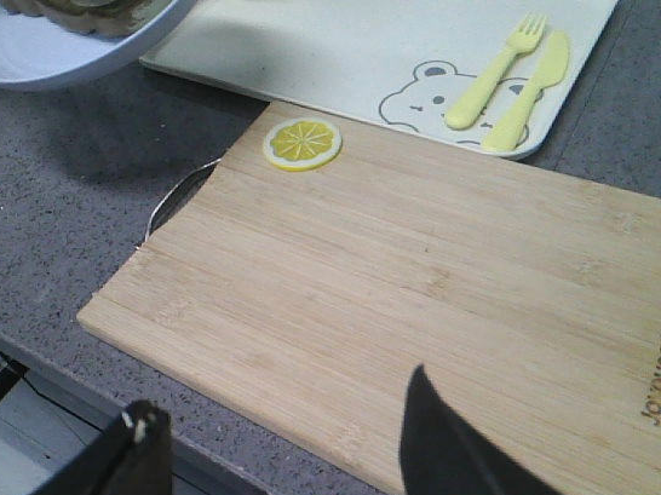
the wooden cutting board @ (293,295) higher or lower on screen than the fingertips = higher
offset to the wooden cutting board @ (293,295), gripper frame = right 0.010 m, down 0.066 m, forward 0.233 m
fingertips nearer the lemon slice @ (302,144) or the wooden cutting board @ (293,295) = wooden cutting board
